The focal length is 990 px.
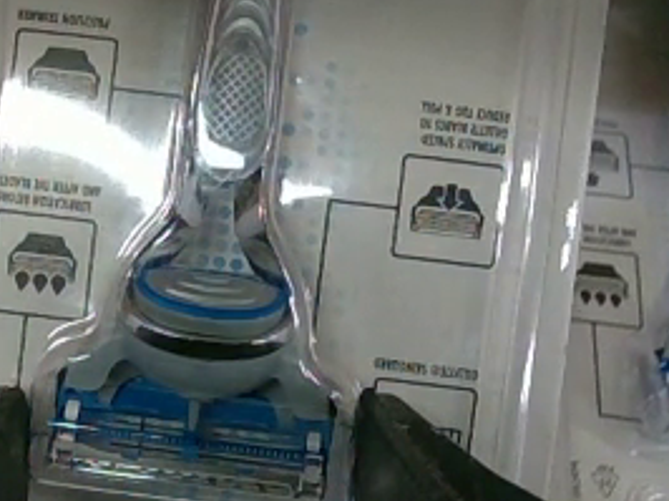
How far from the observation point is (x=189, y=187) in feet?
0.46

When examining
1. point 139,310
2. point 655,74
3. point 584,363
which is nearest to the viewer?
point 139,310

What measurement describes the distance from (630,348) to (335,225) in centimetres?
7.0

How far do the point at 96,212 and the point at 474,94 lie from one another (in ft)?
0.19

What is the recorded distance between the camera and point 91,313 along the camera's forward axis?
0.482ft

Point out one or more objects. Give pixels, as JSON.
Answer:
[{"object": "clear blister razor pack", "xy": [250, 51]}]

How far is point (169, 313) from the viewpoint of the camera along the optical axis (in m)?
0.14

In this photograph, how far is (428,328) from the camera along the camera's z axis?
153mm

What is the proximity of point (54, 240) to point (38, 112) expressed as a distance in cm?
1.9

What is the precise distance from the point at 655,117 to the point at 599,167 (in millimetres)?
19

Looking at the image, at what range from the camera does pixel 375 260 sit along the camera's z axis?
0.15 metres

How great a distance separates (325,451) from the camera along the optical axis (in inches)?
5.62

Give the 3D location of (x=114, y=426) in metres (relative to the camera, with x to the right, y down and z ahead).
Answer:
(-0.031, 0.025, 0.137)

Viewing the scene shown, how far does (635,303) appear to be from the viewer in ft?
0.64

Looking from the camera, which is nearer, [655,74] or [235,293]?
[235,293]

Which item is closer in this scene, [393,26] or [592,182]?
[393,26]

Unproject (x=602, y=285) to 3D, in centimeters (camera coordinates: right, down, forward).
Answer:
(5.0, 0.7, 19.5)

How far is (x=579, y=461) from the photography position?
0.18 metres
